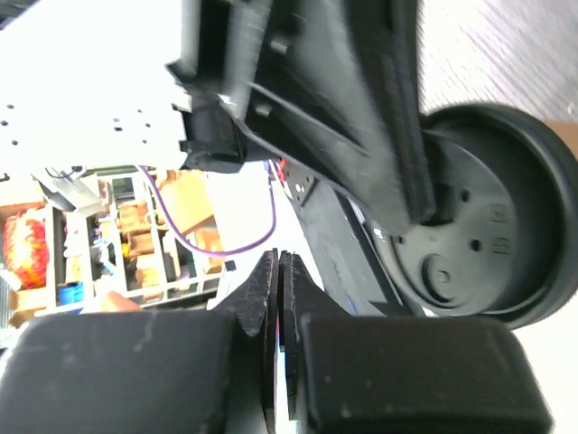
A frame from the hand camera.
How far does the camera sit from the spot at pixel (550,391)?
8.1 inches
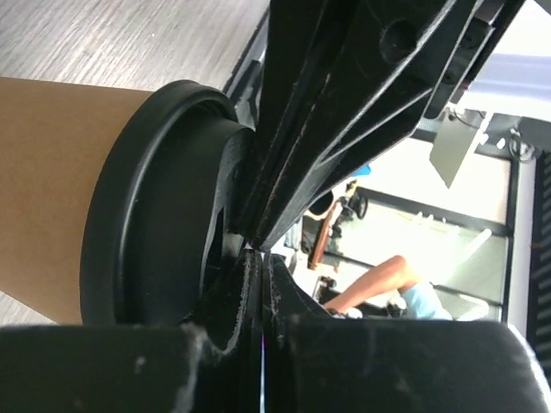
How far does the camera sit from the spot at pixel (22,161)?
3.7 inches
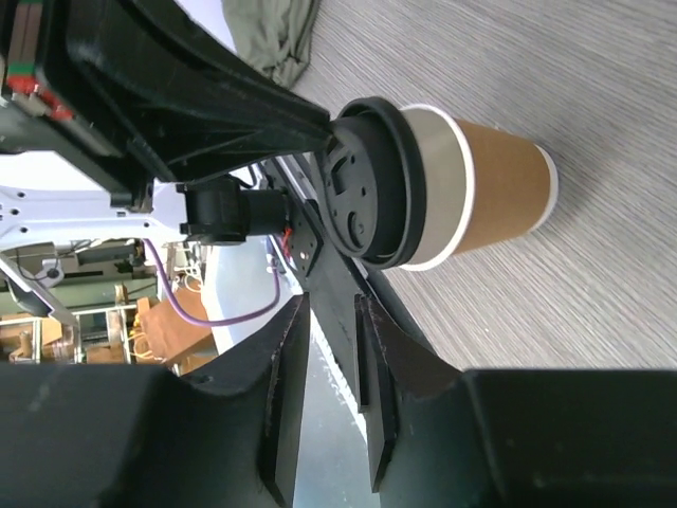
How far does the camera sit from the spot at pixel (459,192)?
7.5 inches
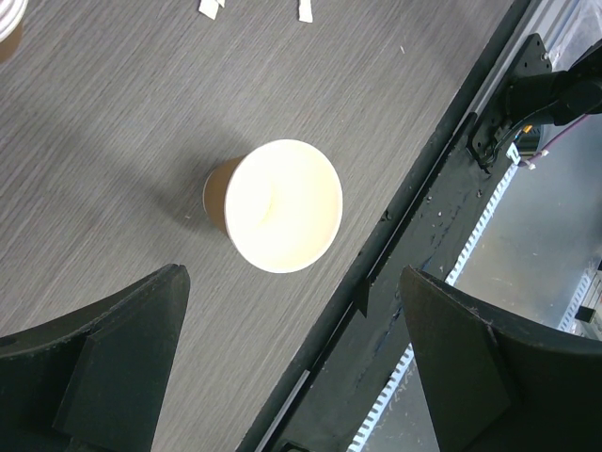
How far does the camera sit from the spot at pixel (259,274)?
13.5 inches
